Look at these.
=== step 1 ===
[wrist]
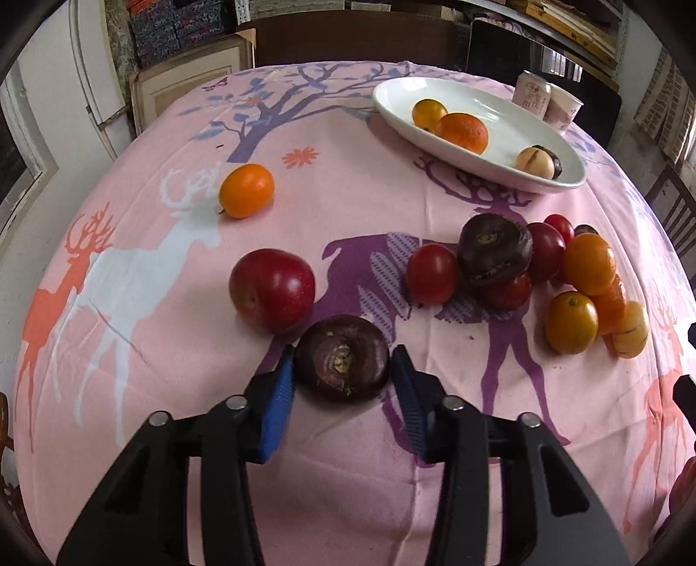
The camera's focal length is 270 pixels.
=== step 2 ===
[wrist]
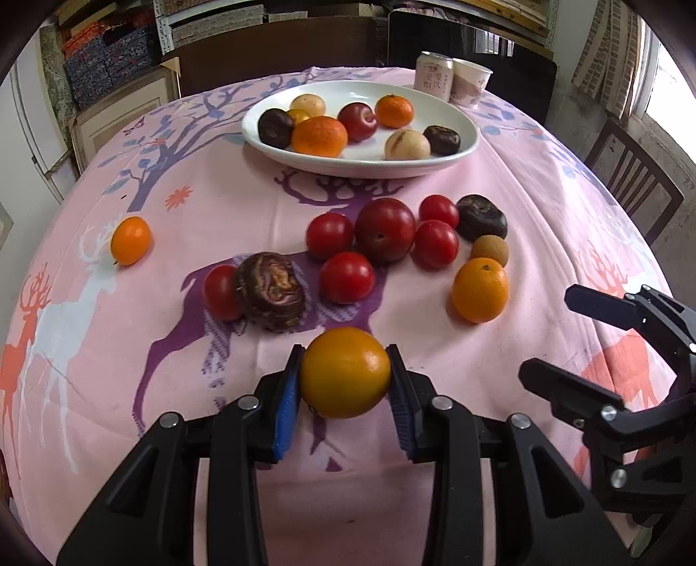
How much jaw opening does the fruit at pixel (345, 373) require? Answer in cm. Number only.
3.6

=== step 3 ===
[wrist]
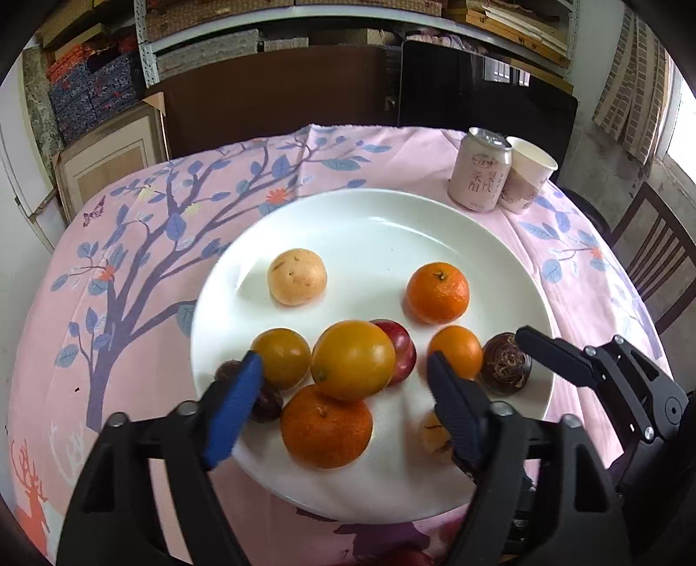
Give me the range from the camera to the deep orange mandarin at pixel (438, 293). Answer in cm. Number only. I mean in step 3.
16.6

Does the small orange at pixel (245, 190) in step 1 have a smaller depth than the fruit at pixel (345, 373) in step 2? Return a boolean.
false

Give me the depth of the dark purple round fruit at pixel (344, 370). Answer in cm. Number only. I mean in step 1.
10.6

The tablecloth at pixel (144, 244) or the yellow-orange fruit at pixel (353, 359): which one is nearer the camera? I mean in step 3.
yellow-orange fruit

